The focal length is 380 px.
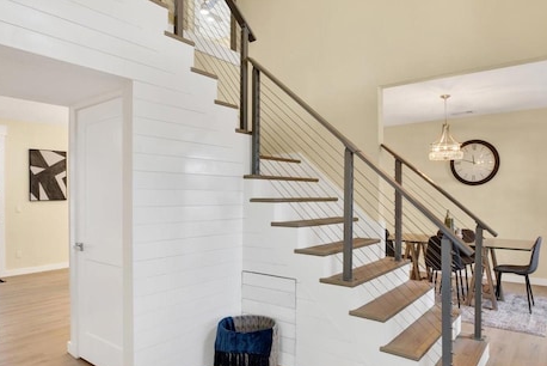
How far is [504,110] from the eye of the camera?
5.75 metres

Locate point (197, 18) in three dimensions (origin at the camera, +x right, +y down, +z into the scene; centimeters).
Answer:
(-99, -215, 520)

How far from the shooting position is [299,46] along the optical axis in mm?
4200

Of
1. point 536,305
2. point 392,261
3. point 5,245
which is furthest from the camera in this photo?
point 5,245

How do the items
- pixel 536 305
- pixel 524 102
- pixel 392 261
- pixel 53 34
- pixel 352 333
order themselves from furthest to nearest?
pixel 524 102 → pixel 536 305 → pixel 392 261 → pixel 352 333 → pixel 53 34

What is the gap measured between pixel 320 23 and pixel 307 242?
2.40 metres

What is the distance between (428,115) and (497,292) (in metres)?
2.87

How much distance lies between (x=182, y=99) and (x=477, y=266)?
8.56ft

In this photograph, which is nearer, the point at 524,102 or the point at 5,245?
the point at 524,102

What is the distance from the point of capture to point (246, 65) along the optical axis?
3.34 m

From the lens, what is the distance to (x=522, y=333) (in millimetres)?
3575

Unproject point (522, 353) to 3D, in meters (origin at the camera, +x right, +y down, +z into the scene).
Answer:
(2.11, 1.44, 3.12)

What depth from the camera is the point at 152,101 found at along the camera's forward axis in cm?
259

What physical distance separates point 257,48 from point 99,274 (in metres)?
2.98

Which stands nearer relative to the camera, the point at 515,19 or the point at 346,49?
the point at 515,19

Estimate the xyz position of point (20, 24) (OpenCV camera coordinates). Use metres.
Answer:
(-1.25, -0.78, 2.00)

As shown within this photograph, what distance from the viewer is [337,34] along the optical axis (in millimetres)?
3925

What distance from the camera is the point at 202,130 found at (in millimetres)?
2888

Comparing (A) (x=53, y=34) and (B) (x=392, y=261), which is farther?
(B) (x=392, y=261)

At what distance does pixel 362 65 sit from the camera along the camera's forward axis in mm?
3739

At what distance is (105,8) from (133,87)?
18.2 inches

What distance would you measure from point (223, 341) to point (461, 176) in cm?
520

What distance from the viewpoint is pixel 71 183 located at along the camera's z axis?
327 cm
